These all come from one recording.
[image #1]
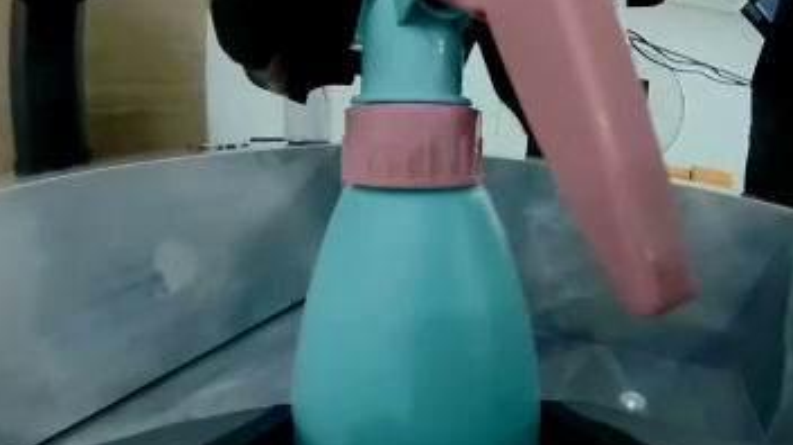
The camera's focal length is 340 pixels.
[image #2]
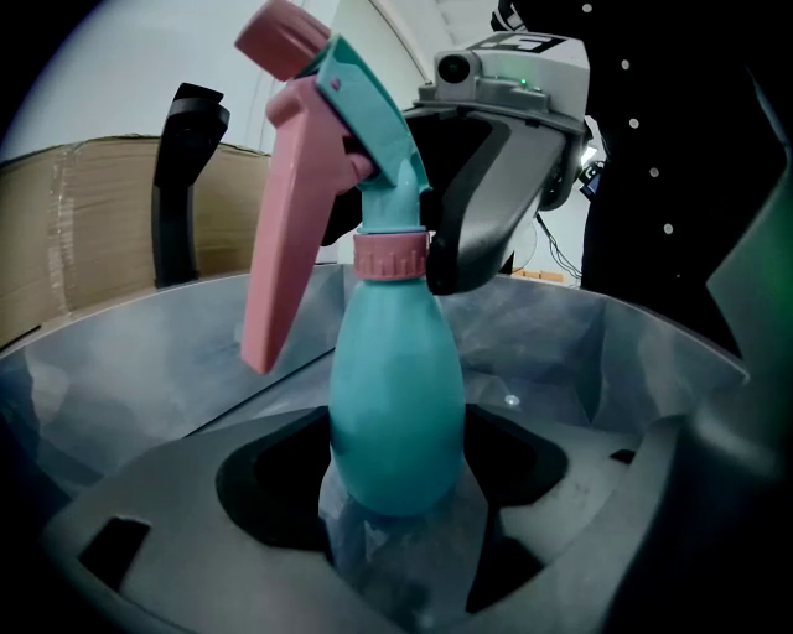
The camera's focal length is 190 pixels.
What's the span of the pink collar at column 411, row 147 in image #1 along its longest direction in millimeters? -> 21 millimetres
